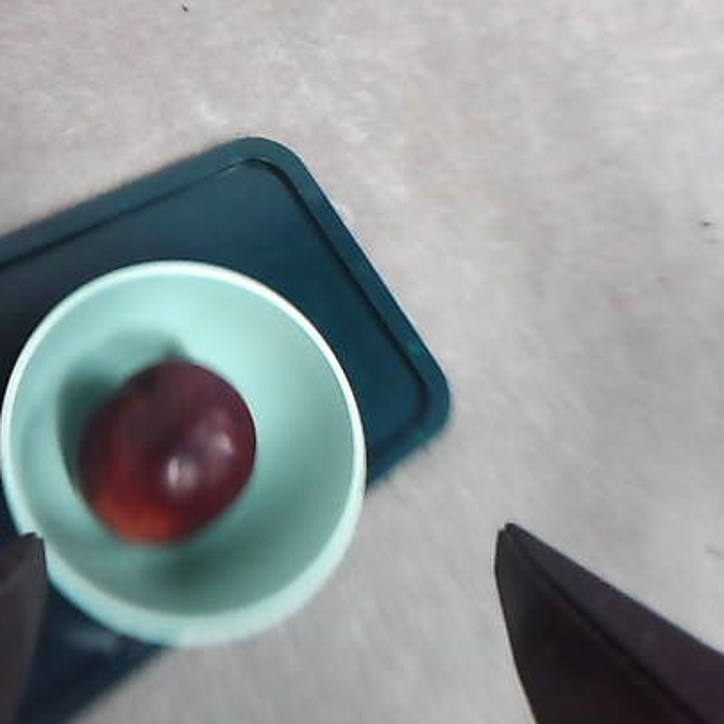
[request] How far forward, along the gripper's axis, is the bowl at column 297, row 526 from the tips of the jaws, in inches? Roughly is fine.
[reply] 6 inches.
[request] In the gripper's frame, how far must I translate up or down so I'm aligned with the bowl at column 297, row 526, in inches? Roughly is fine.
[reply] Shift 3 inches down.
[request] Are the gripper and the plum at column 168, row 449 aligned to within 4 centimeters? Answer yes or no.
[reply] No.
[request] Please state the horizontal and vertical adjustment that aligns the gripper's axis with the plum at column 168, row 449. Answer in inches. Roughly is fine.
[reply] 1 inch to the left, 2 inches down.
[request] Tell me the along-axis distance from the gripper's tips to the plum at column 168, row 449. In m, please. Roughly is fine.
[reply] 0.13 meters.
